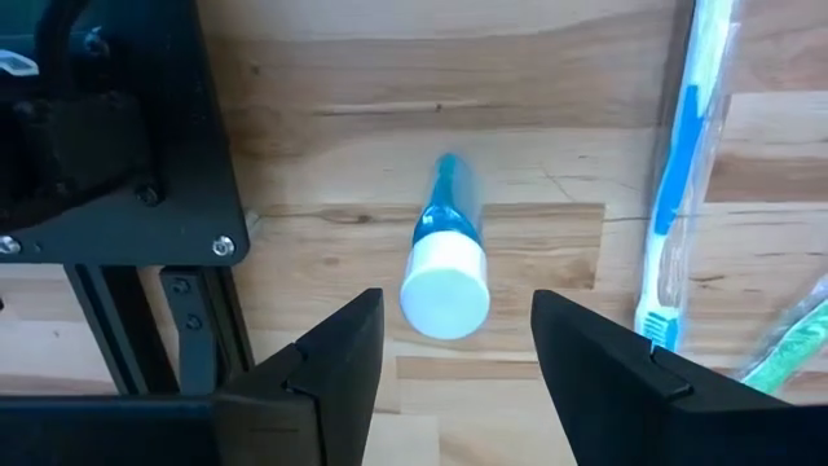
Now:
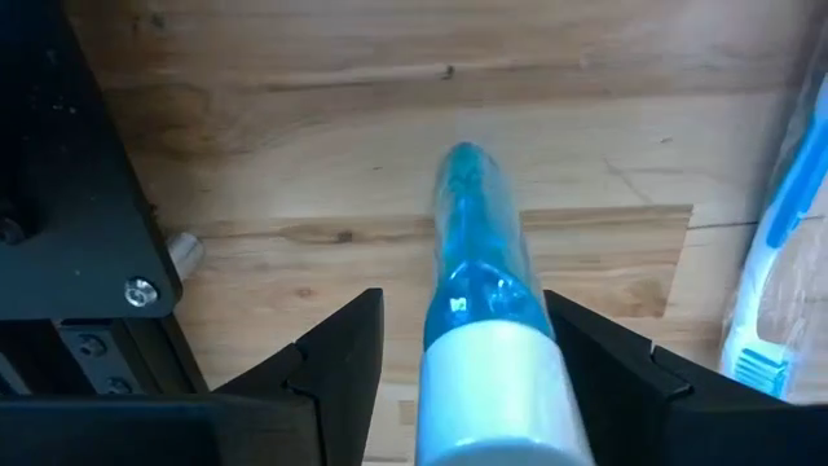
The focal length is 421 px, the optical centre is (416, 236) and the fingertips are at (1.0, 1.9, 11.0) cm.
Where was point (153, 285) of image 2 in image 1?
[232, 241]
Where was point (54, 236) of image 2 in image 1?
[174, 202]
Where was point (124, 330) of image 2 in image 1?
[203, 279]
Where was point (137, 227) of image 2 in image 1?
[229, 199]
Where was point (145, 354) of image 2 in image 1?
[213, 299]
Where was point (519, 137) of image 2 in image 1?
[485, 152]
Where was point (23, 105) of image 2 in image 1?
[175, 116]
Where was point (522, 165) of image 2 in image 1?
[486, 171]
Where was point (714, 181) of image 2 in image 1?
[618, 186]
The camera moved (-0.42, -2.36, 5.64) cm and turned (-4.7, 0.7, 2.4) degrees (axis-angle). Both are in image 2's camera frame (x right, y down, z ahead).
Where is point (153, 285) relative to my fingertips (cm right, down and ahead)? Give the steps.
In image 1: (232, 241)
Lens distortion: small
Without the rotation = (232, 241) rotated by (4.7, -0.7, -2.4) degrees = (225, 214)
Parallax in x = 225 - 153 = 72 px
Pixels from centre = 225 - 416 = -191 px
Depth = (focal length * move right - pixels from centre * move ahead) / parallax = (421 * (-0.42) - (-191) * 5.64) / 72 = (-176.82 - (-1077.24)) / 72 = 900.42 / 72 = 12.5 cm
Right of the camera = (x - centre x) * depth / focal length = (153 - 416) * 12.5 / 421 = -7.8 cm
Down from the camera = (y - centre y) * depth / focal length = (285 - 236) * 12.5 / 421 = 1.5 cm
Offset = (right, down, depth) - fingertips = (-7.8, 1.5, 12.5) - (1.0, 1.9, 11.0) = (-8.8, -0.4, 1.5) cm
Is that point where the fingertips would close? no
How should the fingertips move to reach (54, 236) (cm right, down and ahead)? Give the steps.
In image 1: (174, 202)
Lens distortion: small
Without the rotation = (174, 202) rotated by (4.7, -0.7, -2.4) degrees = (163, 177)
Parallax in x = 163 - 54 = 109 px
Pixels from centre = 163 - 416 = -253 px
Depth = (focal length * move right - pixels from centre * move ahead) / parallax = (421 * (-0.42) - (-253) * 5.64) / 109 = (-176.82 - (-1426.92)) / 109 = 1250.1 / 109 = 11.5 cm
Right of the camera = (x - centre x) * depth / focal length = (54 - 416) * 11.5 / 421 = -9.9 cm
Down from the camera = (y - centre y) * depth / focal length = (236 - 236) * 11.5 / 421 = 0.0 cm
Offset = (right, down, depth) - fingertips = (-9.9, 0.0, 11.5) - (1.0, 1.9, 11.0) = (-10.9, -1.9, 0.5) cm
Is that point where the fingertips would close? no
